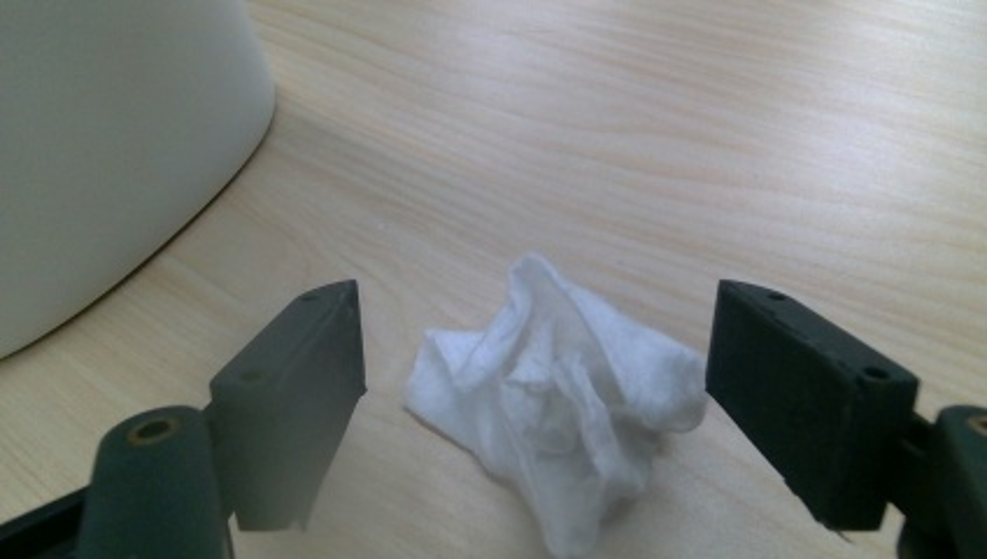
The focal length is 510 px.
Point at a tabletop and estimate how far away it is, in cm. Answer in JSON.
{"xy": [720, 150], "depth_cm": 19.6}
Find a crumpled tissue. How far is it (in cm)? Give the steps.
Location: (559, 404)
Endpoints: (488, 326), (650, 476)
Span in the image = √((650 − 488)² + (476 − 326)²) = 221 px
Actual span ≈ 5.2 cm
Depth = focal length × actual span / span in the image = 510 × 5.2 / 221 = 12.0 cm
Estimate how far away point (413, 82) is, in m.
0.228
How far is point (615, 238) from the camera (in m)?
0.176
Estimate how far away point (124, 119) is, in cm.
15.3
